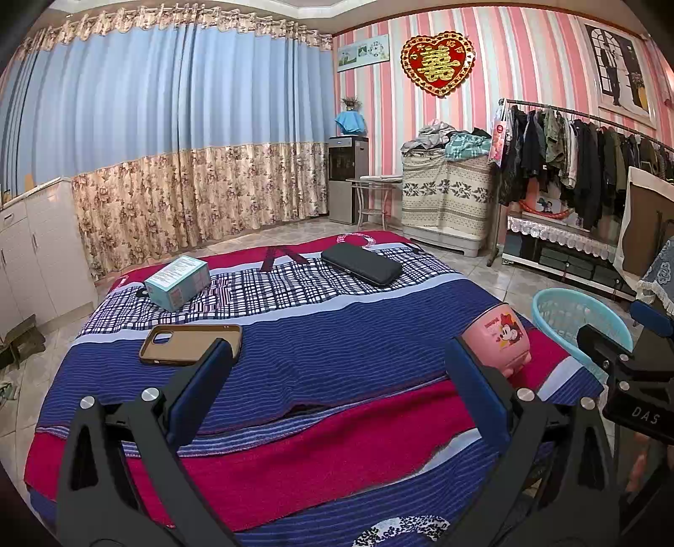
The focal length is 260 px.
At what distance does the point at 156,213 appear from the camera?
1861mm

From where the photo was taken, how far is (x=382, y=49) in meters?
2.177

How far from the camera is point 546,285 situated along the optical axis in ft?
4.766

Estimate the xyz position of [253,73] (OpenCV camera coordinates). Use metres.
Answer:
(-0.864, -2.011, 2.042)

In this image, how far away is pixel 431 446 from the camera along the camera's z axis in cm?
17.7

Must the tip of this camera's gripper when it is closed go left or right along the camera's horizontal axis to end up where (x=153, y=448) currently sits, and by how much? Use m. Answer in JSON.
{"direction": "left", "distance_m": 0.045}

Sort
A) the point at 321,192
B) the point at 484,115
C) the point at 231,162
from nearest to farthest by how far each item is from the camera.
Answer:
the point at 484,115, the point at 231,162, the point at 321,192

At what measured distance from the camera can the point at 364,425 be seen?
20.4cm

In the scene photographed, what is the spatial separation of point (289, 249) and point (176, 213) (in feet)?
6.675

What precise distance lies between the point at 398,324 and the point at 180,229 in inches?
92.72

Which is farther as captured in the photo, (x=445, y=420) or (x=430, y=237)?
(x=430, y=237)

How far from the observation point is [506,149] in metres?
1.461

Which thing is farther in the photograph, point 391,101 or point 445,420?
point 391,101

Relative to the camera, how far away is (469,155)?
1.668 metres

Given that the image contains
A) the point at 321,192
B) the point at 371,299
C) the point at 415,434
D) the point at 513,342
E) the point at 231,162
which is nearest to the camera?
the point at 415,434

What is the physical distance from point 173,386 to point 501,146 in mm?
2105

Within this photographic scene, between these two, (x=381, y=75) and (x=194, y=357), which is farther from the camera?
(x=381, y=75)

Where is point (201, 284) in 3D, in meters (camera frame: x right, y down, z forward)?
(-0.246, 0.030, 0.426)

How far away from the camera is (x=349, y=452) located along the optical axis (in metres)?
0.179

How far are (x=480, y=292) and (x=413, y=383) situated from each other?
25.7 cm

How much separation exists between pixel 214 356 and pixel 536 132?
2137 millimetres

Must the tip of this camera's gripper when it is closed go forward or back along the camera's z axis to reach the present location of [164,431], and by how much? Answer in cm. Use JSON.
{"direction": "back", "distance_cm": 8.1}

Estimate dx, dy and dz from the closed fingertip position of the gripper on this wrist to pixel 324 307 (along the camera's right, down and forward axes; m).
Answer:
(-0.019, 0.027, 0.270)

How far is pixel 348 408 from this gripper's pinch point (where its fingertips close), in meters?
0.137

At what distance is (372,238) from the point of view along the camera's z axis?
626 millimetres

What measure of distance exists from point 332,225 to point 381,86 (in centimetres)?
176.5

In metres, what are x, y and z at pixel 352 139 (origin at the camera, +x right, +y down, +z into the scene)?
(0.171, -1.417, 2.621)
